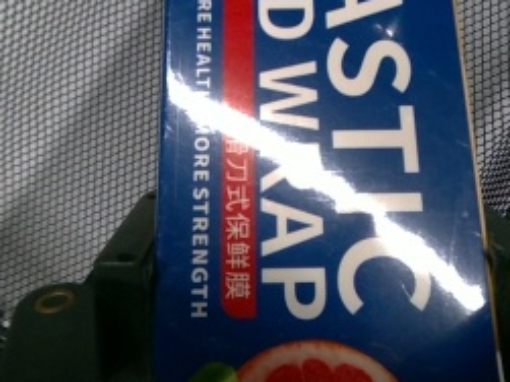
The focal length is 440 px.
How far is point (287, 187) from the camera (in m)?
0.074
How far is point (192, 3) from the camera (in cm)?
8.2
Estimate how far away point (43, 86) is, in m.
0.210
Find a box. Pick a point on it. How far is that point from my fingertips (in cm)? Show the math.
Where the fingertips would meet: pixel (302, 208), depth: about 11.2 cm
Box: pixel (326, 122), depth: about 7.6 cm
Forward = object depth - fingertip depth = 7.6 - 11.2 = -3.6 cm
Right of the fingertips: about 0.1 cm
Down from the fingertips: about -1.7 cm
Distance = sqrt(forward^2 + right^2 + down^2) = sqrt((-3.6)^2 + 0.1^2 + (-1.7)^2) = 4.0 cm
